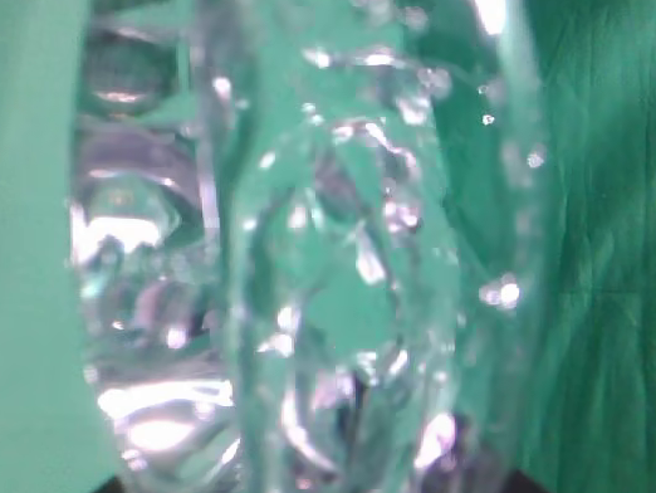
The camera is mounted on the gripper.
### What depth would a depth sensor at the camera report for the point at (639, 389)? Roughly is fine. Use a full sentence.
The distance between the lens and the point at (639, 389) is 346 millimetres.

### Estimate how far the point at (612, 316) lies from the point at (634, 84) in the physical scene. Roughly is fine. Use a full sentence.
The distance separating the point at (634, 84) and the point at (612, 316) is roughly 138 millimetres.

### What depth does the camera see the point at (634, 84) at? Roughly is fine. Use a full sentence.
The camera sees the point at (634, 84) at a depth of 368 millimetres.

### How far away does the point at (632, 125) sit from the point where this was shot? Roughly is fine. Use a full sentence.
From the look of it, the point at (632, 125) is 366 millimetres from the camera.

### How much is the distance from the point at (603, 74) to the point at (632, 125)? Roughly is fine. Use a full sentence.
The 3D distance between the point at (603, 74) and the point at (632, 125) comes to 36 millimetres.

